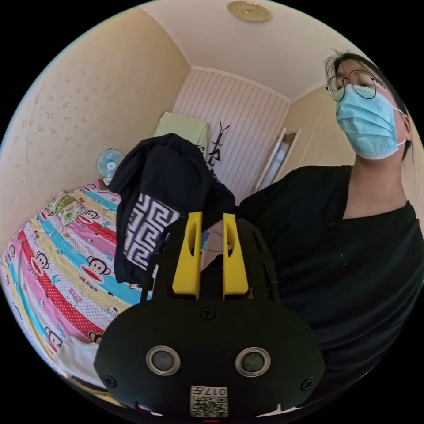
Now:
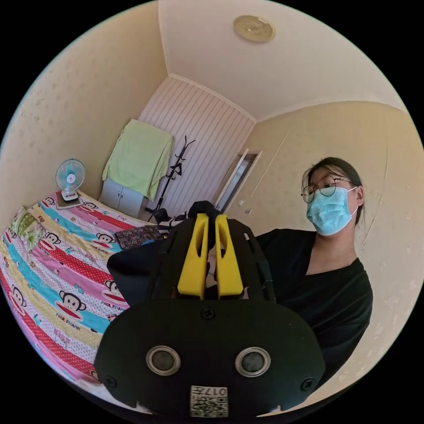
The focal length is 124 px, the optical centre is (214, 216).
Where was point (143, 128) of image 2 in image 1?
[177, 119]
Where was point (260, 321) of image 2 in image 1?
on the gripper
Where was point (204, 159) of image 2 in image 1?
[242, 144]
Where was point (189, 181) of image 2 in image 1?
[229, 166]
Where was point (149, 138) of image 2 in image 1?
[184, 128]
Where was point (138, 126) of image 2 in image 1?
[172, 117]
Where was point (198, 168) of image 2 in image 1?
[237, 153]
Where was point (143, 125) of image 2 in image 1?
[176, 116]
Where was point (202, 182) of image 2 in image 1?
[241, 167]
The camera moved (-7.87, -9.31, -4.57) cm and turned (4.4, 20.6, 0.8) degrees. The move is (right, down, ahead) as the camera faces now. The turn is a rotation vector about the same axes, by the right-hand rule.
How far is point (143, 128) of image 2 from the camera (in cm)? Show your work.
In image 1: (177, 119)
Lens distortion: too large to triangulate
Depth ≈ 163.0 cm
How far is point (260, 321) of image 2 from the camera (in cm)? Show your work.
In image 1: it moves with the camera, so can't triangulate
Depth ≈ 4.2 cm
